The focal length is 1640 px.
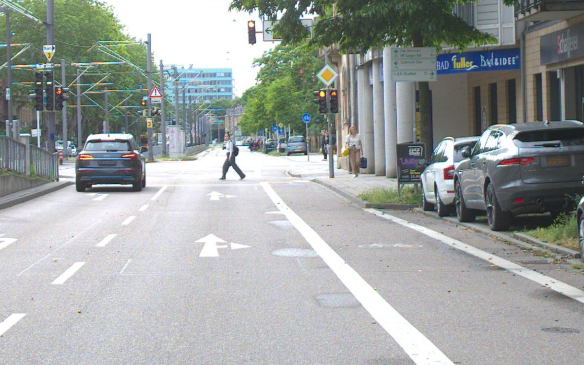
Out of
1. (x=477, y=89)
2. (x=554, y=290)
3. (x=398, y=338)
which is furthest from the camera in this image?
(x=477, y=89)

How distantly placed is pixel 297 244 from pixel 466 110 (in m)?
36.9

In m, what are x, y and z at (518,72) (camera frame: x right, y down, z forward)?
(7.11, -3.43, 51.76)

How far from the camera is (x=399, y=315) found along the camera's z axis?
14046 millimetres

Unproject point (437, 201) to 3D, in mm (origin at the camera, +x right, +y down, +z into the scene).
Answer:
(2971, 379, 33677)

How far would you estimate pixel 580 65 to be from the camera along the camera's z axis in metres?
42.6

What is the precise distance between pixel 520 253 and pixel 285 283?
514cm

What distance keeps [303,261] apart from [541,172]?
6129 mm

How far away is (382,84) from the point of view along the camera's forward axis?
5938 centimetres

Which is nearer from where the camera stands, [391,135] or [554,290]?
[554,290]

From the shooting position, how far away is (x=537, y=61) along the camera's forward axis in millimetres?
48217

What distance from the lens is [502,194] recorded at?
26.2 meters

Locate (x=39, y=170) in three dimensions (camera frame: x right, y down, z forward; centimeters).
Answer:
(-687, -32, 4456)

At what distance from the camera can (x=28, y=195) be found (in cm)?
3765

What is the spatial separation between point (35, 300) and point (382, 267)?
530 centimetres

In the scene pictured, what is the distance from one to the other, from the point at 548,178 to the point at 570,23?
19713 mm

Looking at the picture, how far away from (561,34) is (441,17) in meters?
8.31

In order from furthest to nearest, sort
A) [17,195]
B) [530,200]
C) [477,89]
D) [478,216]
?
[477,89] > [17,195] > [478,216] > [530,200]

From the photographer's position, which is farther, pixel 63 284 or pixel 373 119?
pixel 373 119

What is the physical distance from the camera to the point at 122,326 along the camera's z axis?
13119 mm

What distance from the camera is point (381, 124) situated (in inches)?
2340

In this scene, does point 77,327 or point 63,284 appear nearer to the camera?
point 77,327

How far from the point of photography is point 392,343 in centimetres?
1199
